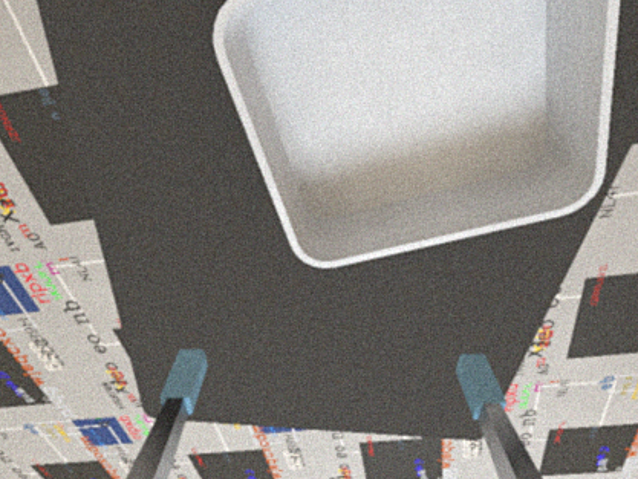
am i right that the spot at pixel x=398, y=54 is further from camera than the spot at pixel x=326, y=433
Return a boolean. false
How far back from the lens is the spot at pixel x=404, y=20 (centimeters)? It's about 23.3 centimetres away.
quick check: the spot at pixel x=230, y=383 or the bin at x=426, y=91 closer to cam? That would be the bin at x=426, y=91.
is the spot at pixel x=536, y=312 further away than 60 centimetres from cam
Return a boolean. false
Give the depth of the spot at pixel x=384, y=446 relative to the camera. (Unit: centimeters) Its depth is about 47.0 centimetres.
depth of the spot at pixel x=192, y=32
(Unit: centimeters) Roughly 24.2 centimetres.
